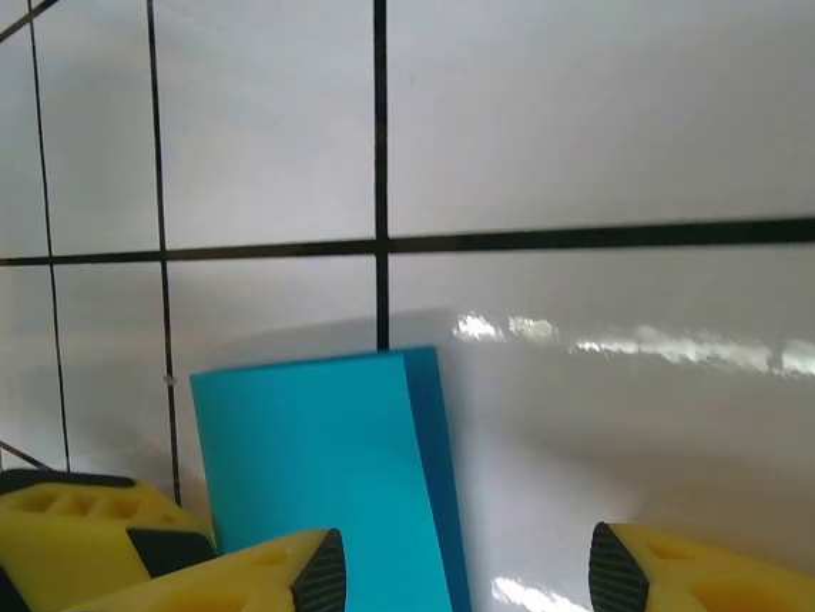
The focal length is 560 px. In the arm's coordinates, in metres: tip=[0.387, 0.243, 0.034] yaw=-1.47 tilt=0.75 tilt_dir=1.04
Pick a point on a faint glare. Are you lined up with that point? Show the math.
Faint glare: at (552, 607)
Where the gripper would land, going straight down: (532, 519)
Gap right in the image ≈ 0.003 m
Gap up in the image ≈ -0.016 m
Image right, in the arm's axes = (cos(yaw), sin(yaw)) = (cos(-1.47), sin(-1.47)) = (0.101, -0.995)
Image up, in the arm's axes = (-sin(yaw), cos(yaw)) = (0.995, 0.101)
Move = gap right * image right + gap up * image up = 0.003 * (0.101, -0.995) + (-0.016) * (0.995, 0.101) = (-0.016, -0.005) m
New position = tip + move = (0.387, 0.243) + (-0.016, -0.005) = (0.371, 0.238) m
Distance to move = sqrt((-0.016)^2 + (-0.005)^2) = 0.017 m
Lined up (within 0.02 m)? 0.017 < 0.02, so yes
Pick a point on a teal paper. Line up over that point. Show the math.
Teal paper: at (334, 442)
Where the gripper would land, going straight down: (532, 519)
Gap right in the image ≈ -0.046 m
Gap up in the image ≈ 0.012 m
Image right, in the arm's axes = (cos(yaw), sin(yaw)) = (cos(-1.47), sin(-1.47)) = (0.101, -0.995)
Image up, in the arm's axes = (-sin(yaw), cos(yaw)) = (0.995, 0.101)
Move = gap right * image right + gap up * image up = -0.046 * (0.101, -0.995) + 0.012 * (0.995, 0.101) = (0.007, 0.047) m
New position = tip + move = (0.387, 0.243) + (0.007, 0.047) = (0.394, 0.290) m
Distance to move = sqrt(0.007^2 + 0.047^2) = 0.048 m
Lined up before the move (within 0.02 m)? 0.048 >= 0.02, so no
